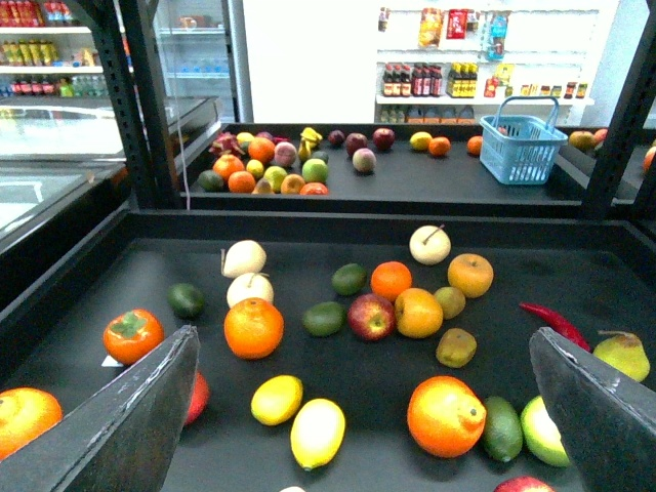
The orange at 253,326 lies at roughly 64.0 cm from the camera.
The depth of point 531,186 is 134.8 cm.
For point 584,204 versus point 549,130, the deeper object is point 549,130.
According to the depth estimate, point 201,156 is 147.9 cm from the camera.
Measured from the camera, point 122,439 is 7.0 cm away.
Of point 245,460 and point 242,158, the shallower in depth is point 245,460.
